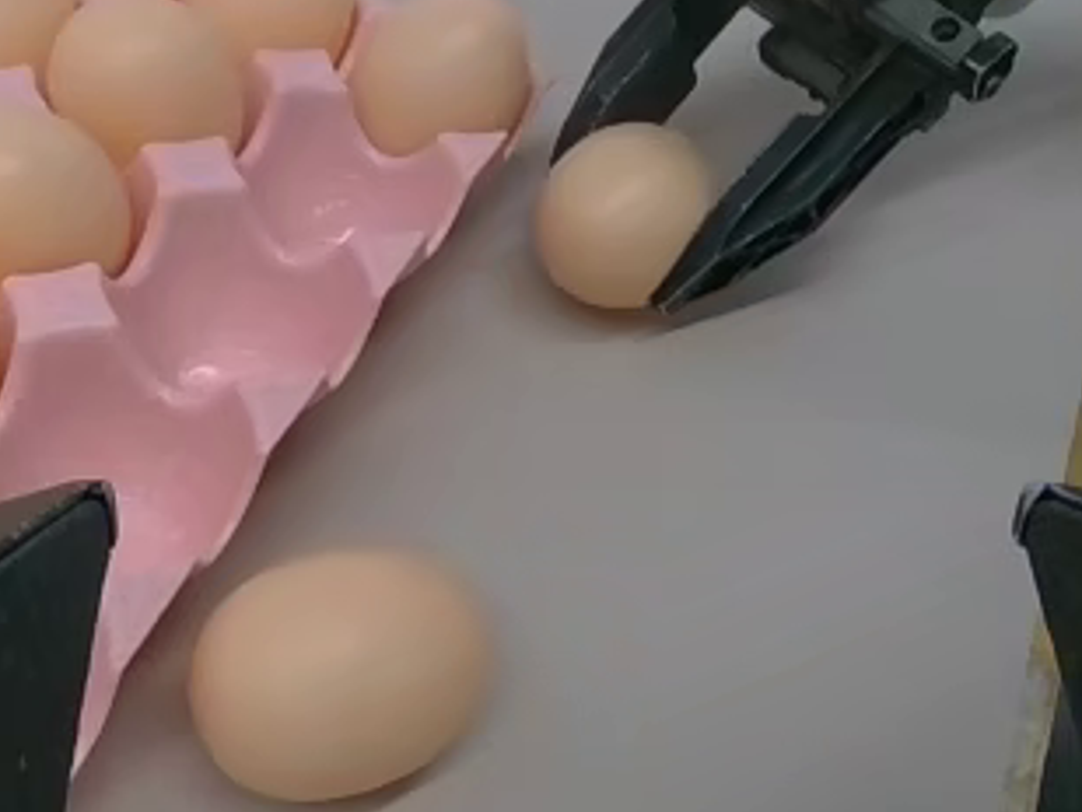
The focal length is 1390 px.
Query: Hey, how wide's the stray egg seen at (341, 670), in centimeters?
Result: 4.7 centimeters
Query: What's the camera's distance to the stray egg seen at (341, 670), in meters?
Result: 0.197 meters
